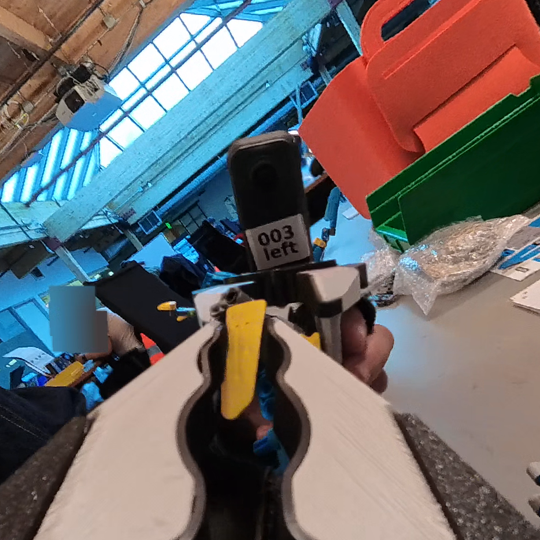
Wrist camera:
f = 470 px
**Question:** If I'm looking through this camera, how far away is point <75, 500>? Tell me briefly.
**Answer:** Depth: 6.8 cm.

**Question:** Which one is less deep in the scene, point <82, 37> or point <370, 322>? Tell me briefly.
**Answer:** Point <370, 322>, by the look of it.

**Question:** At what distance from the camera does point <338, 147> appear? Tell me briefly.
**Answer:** Estimated at 96.8 cm.

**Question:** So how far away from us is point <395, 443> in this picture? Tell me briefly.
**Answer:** Somewhere near 8.3 cm.

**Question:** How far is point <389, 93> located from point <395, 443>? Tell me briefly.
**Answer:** Best guess: 76.0 cm.

